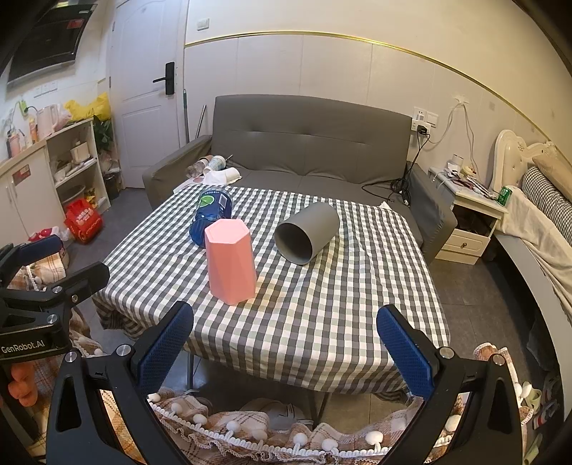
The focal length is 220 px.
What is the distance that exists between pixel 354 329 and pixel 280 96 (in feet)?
3.967

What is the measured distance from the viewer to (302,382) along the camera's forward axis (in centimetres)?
24.2

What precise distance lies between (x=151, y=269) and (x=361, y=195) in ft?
3.189

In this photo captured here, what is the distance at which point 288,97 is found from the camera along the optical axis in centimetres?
103.6

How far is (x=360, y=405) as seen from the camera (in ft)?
1.833

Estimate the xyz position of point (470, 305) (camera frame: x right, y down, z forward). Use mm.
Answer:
(1011, 358, 852)

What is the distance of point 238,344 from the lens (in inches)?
8.96

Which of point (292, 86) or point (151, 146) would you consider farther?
point (151, 146)

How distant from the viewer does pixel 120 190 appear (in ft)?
5.506

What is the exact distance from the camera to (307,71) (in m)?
0.983

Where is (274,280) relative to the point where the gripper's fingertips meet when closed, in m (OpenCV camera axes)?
(-0.018, 0.022, 0.182)

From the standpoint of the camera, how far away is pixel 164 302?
260 mm

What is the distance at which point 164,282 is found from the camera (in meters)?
0.289

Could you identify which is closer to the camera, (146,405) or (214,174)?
(146,405)

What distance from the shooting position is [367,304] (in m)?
0.282

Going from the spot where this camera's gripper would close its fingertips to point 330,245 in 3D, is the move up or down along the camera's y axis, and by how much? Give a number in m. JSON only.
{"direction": "up", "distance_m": 0.028}

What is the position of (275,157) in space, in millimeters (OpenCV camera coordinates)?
(-60, -467, 1187)

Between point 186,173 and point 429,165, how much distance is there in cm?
147.1

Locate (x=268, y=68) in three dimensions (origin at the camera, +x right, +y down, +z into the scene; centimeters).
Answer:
(-10.2, -100.6, 100.3)

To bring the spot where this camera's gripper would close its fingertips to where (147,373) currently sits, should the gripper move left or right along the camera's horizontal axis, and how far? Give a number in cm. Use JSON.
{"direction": "left", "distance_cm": 5.0}

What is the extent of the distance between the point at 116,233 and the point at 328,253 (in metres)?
1.480

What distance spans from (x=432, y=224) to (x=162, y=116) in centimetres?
181.0

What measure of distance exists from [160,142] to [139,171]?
1.335 feet

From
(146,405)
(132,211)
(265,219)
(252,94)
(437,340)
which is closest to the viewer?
(146,405)

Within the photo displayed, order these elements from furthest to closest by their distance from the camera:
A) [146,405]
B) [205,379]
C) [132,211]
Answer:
[132,211]
[205,379]
[146,405]

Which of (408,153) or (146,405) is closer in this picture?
(146,405)

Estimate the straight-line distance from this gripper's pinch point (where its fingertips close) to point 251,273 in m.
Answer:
0.144
